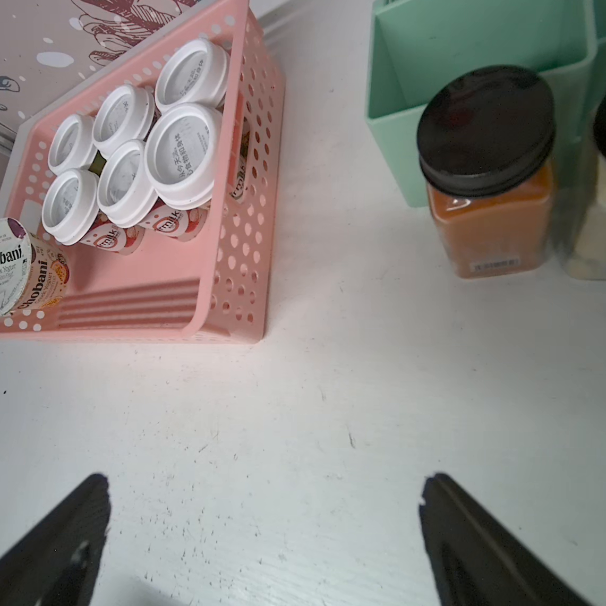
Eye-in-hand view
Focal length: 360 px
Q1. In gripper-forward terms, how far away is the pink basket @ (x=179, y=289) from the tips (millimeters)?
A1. 239 mm

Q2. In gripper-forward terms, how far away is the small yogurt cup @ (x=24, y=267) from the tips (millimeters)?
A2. 268 mm

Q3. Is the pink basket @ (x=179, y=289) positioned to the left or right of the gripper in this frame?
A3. left

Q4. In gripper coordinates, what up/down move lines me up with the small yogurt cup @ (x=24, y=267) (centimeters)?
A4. 5.7 cm down

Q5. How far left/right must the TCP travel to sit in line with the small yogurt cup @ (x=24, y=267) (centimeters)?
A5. 24.5 cm left

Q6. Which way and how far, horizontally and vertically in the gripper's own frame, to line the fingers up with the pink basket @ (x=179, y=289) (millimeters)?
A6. 81 mm left / 64 mm down

